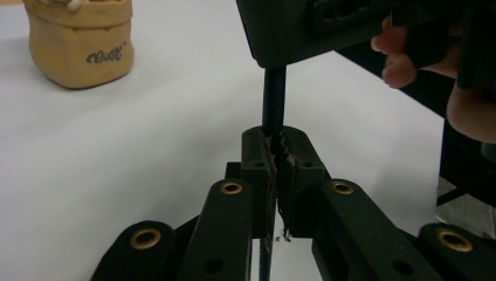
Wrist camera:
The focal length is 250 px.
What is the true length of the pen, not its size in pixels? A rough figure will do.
approximately 22 millimeters

